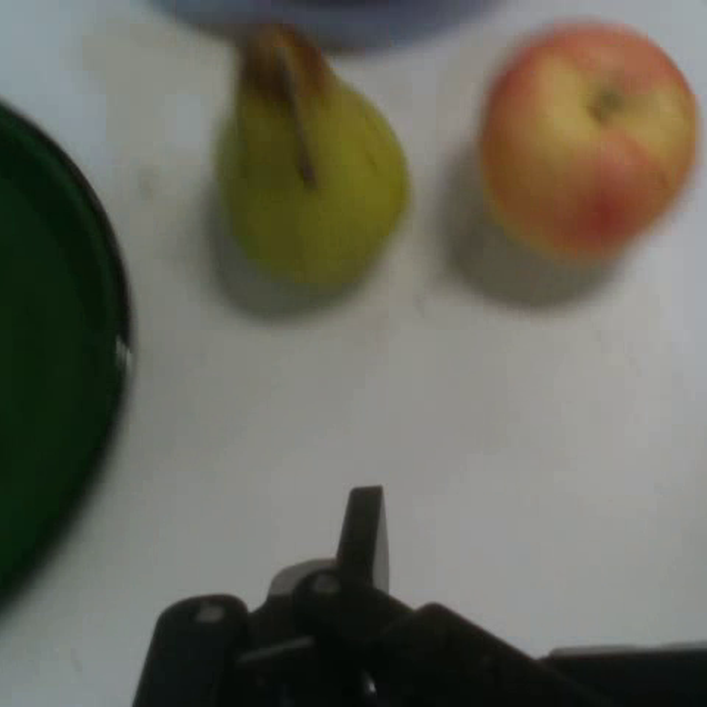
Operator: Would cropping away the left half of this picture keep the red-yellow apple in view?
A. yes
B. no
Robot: A
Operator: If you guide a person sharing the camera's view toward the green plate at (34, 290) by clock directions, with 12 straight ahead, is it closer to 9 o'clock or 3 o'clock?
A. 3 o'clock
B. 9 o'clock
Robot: B
